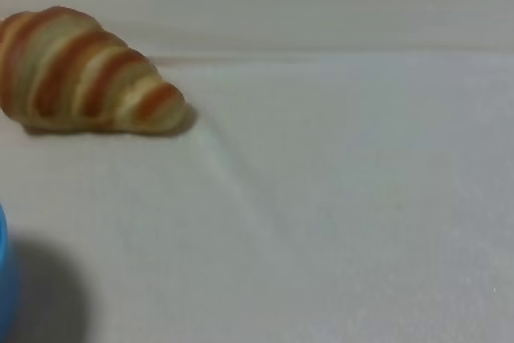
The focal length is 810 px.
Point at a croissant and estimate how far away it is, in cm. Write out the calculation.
Position in the image: (62, 75)
Edge pixels: (70, 131), (72, 10)
Span in pixels = sqrt((72 - 70)^2 + (131 - 10)^2) = 121 px
Physical span ≈ 7.4 cm
Depth = focal length * physical span / span in pixels = 810 * 7.4 / 121 = 49.5 cm
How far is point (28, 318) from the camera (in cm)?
41.3
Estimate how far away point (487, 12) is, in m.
0.553
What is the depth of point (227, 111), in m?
0.499
